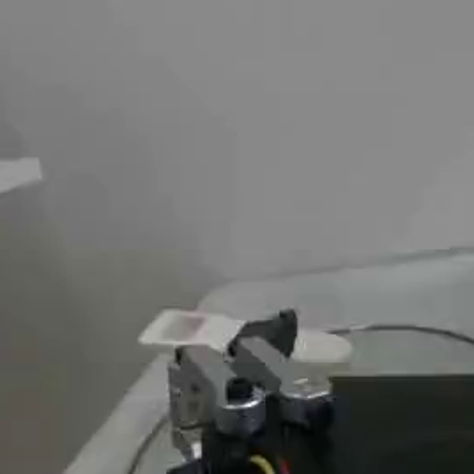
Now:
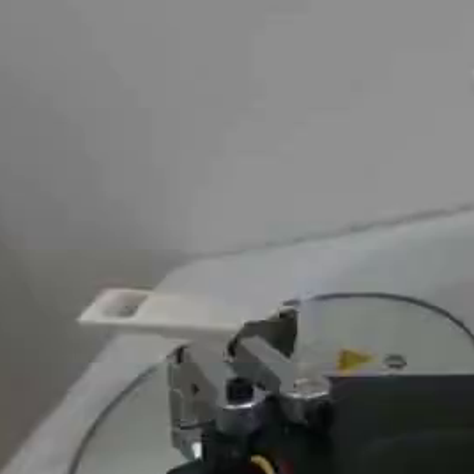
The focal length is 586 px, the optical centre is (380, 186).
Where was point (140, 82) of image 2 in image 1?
[197, 107]
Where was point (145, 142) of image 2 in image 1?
[198, 165]
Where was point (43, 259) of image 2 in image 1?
[92, 273]
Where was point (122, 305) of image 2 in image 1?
[183, 328]
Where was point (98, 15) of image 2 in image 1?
[161, 42]
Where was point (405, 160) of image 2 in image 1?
[451, 193]
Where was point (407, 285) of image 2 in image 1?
[452, 319]
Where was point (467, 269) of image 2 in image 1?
out of view
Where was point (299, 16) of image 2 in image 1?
[354, 50]
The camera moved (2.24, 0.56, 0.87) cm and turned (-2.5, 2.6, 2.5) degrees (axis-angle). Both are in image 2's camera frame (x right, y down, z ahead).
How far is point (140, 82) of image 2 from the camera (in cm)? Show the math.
Match in image 1: (197, 107)
Lens distortion: small
With the camera's turn undone = (197, 107) rotated by (2.5, -2.6, -2.5) degrees = (162, 88)
Disparity in x = 162 − 140 = 22 px
Pixels from centre = 162 − 380 = -218 px
Depth = (focal length × move right − pixels from centre × move ahead) / disparity = (586 × 2.24 − (-218) × 0.87) / 22 = (1312.64 − (-189.66)) / 22 = 1502.3 / 22 = 68.3 cm
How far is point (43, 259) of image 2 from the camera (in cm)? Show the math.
Match in image 1: (92, 273)
Lens distortion: small
With the camera's turn undone = (92, 273) rotated by (2.5, -2.6, -2.5) degrees = (64, 262)
Disparity in x = 64 − 43 = 21 px
Pixels from centre = 64 − 380 = -316 px
Depth = (focal length × move right − pixels from centre × move ahead) / disparity = (586 × 2.24 − (-316) × 0.87) / 21 = (1312.64 − (-274.92)) / 21 = 1587.56 / 21 = 75.6 cm
